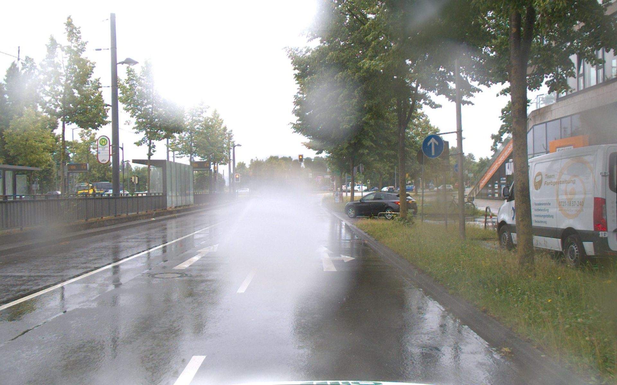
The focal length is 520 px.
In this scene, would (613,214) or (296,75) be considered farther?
(296,75)

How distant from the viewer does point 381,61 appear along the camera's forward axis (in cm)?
1054

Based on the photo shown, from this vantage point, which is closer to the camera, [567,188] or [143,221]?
[567,188]

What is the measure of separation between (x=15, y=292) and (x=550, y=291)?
1303cm

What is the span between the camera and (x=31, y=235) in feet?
47.5

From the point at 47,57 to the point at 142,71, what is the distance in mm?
10209

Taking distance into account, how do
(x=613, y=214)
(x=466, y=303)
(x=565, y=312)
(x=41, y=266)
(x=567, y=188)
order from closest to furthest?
(x=565, y=312) < (x=466, y=303) < (x=613, y=214) < (x=567, y=188) < (x=41, y=266)

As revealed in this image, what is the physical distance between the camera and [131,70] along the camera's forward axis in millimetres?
27555

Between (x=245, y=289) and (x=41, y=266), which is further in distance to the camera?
(x=41, y=266)

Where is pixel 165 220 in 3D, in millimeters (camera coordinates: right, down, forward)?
(-7413, 1507, 25984)

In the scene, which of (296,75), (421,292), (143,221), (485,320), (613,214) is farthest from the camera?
(143,221)

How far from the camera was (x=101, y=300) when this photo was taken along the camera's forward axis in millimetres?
22475

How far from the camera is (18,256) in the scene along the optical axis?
12.6 m

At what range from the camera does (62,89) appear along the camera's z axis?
17.7m

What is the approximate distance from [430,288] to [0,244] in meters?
10.7

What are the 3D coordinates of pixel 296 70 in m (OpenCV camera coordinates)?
(-0.62, -4.04, 18.46)

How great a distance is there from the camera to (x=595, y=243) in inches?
369

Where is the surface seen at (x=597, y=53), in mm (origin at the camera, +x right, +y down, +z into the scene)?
(3816, -1740, 6969)

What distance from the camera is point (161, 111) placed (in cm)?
2878

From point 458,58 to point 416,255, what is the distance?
406 cm

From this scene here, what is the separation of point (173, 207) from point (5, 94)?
39.2 m

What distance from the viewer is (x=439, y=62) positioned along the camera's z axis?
35.8ft

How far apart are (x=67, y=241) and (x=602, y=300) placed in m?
14.2
